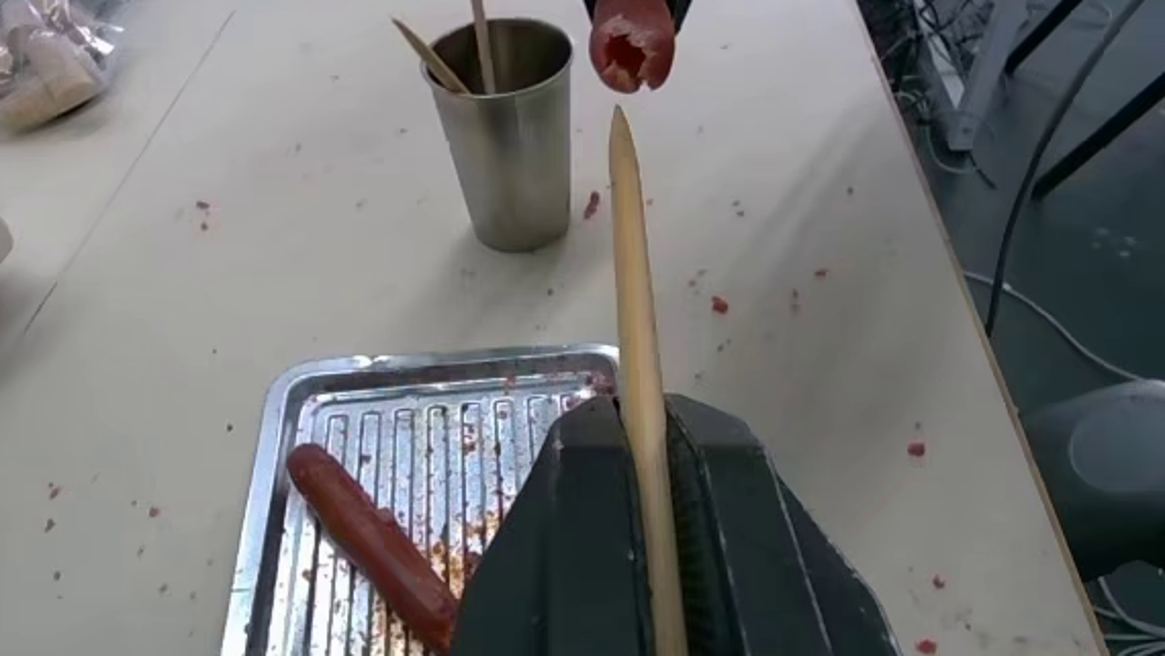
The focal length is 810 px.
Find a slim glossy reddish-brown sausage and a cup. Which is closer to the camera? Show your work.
Slim glossy reddish-brown sausage: at (364, 532), depth ≈ 25.1 cm
Cup: at (509, 135), depth ≈ 30.8 cm
Depths: 25.1 < 30.8
Answer: slim glossy reddish-brown sausage
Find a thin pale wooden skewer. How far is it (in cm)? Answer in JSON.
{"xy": [487, 82], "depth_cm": 31.6}
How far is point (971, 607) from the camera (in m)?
0.230
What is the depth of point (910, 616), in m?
0.231
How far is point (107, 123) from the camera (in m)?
0.463
